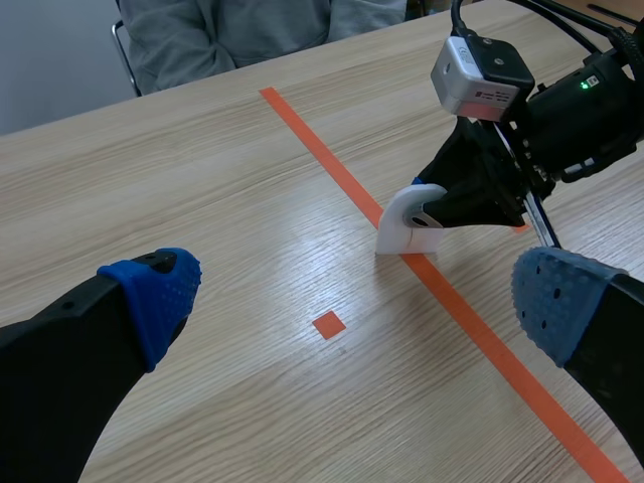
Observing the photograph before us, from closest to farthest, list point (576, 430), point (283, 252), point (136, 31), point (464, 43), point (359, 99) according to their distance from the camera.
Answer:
point (464, 43)
point (576, 430)
point (283, 252)
point (359, 99)
point (136, 31)

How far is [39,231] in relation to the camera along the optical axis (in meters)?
0.38

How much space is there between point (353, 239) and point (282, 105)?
9.01 inches

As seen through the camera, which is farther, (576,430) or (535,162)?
(576,430)

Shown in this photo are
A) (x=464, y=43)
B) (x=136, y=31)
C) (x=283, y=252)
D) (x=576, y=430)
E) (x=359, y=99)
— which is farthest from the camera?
(x=136, y=31)

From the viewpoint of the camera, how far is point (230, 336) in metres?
0.32

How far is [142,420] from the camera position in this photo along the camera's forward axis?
28.0 cm

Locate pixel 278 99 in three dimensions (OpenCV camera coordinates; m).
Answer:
(-0.061, -0.194, 0.508)

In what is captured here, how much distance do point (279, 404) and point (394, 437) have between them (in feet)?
0.28

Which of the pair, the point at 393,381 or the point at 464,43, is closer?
the point at 464,43

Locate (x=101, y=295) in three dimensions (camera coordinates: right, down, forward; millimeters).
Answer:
(-45, 9, 79)

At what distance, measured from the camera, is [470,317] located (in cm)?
33.1

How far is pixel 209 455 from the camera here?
0.27m

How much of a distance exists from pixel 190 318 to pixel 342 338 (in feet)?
0.41

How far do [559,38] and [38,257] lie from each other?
2.493ft

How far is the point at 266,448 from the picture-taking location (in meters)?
0.27

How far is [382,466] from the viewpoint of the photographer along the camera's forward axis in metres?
0.27

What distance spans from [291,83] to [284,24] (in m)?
0.26

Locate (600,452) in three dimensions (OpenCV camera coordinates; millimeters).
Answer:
(191, 141, 272)

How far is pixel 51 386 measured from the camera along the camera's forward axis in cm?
6.7

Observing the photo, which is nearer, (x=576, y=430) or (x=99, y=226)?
(x=576, y=430)

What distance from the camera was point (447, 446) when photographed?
0.27 meters

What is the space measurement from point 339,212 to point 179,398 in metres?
0.22
